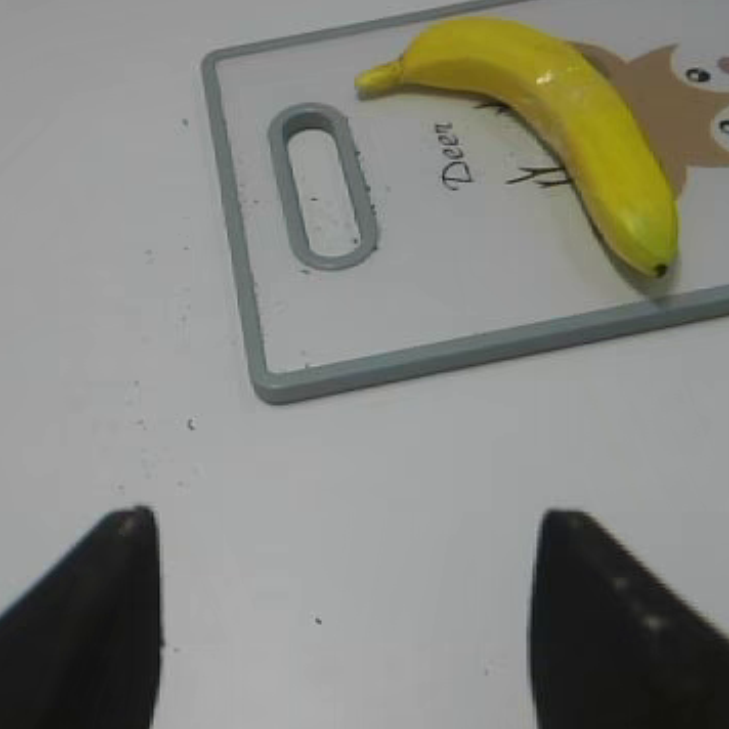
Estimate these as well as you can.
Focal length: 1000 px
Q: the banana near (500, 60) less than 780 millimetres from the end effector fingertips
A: Yes
